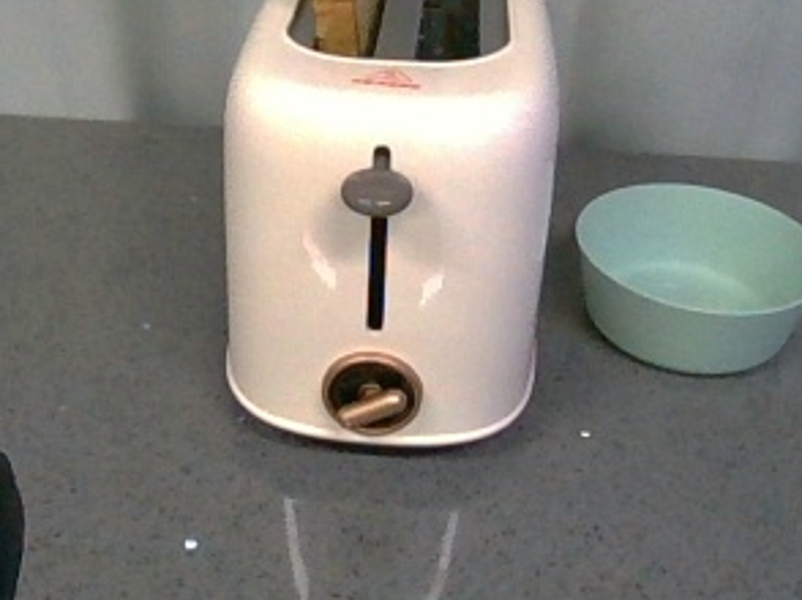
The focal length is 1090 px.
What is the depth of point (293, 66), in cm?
39.6
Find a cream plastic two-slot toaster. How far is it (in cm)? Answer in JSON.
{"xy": [388, 173], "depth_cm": 36.6}
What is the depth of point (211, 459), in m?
0.455
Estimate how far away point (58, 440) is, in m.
0.463
